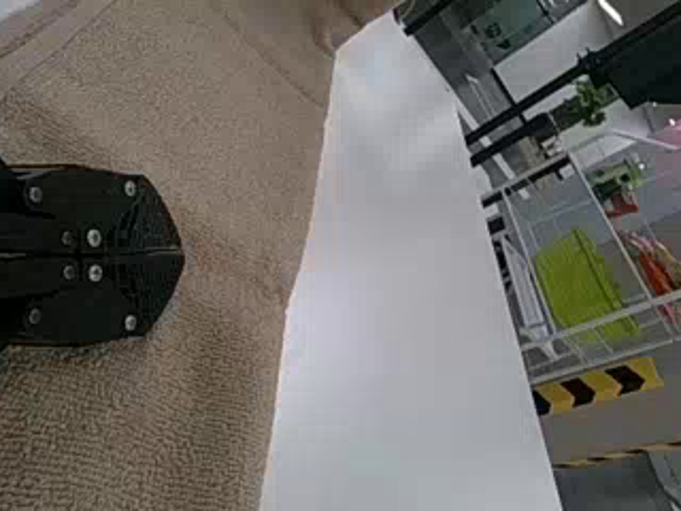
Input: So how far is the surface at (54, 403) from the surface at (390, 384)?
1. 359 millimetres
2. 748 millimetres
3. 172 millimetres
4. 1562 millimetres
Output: 3.
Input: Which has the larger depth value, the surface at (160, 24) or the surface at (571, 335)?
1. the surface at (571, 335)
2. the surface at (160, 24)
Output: 1.
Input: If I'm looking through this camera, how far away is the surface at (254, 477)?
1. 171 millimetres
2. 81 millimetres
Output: 1.
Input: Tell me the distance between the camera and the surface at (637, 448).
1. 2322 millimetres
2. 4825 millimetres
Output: 1.
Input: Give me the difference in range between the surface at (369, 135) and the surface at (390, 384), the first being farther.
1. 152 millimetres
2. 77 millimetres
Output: 1.
